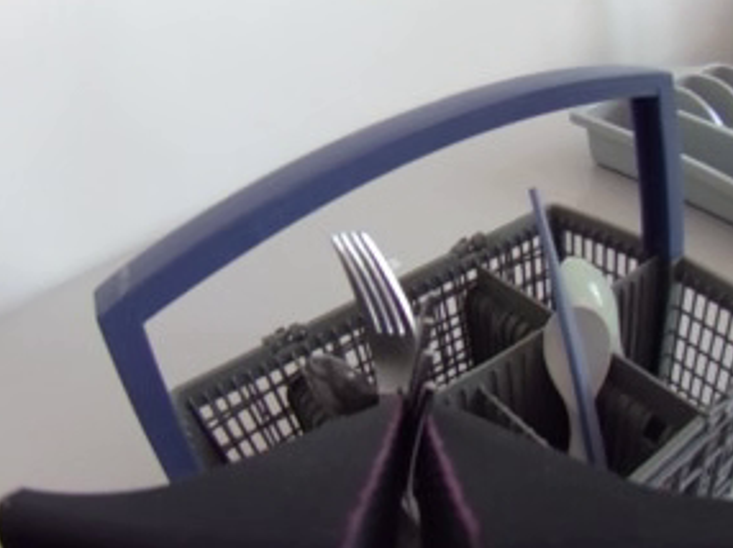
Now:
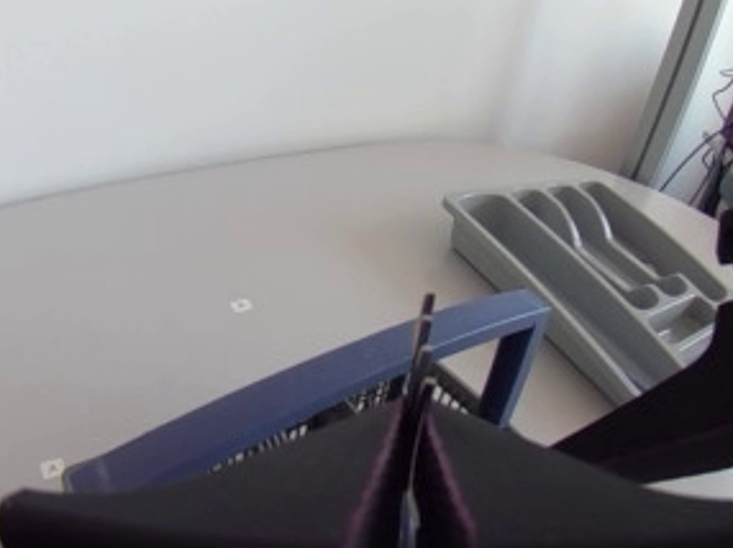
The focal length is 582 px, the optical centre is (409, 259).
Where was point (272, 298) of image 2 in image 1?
[421, 252]
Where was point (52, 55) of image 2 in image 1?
[143, 97]
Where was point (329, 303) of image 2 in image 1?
hidden
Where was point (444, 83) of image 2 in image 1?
[539, 27]
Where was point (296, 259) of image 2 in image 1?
[438, 214]
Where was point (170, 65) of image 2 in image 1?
[262, 77]
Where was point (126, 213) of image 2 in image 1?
hidden
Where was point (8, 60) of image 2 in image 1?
[101, 113]
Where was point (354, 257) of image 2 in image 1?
[498, 197]
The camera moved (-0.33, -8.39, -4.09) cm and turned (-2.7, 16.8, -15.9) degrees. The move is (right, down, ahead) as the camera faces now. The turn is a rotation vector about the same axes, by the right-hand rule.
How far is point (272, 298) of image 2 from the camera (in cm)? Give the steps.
Same point in image 1: (421, 252)
Lens distortion: small
With the camera's turn undone = (421, 252) rotated by (2.7, -16.8, 15.9) degrees = (254, 203)
Parallax in y = 203 − 298 = -95 px
Pixels from centre = 203 − 259 = -56 px
Depth = (focal length × move down − pixels from centre × move ahead) ÷ parallax = (582 × (-8.39) − (-56) × (-4.09)) ÷ (-95) = (-4882.98 − 229.04) ÷ (-95) = -5112.02 ÷ (-95) = 53.8 cm
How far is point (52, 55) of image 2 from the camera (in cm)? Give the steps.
Same point in image 1: (143, 97)
Lens distortion: too large to triangulate
Estimated depth ≈ 51.9 cm
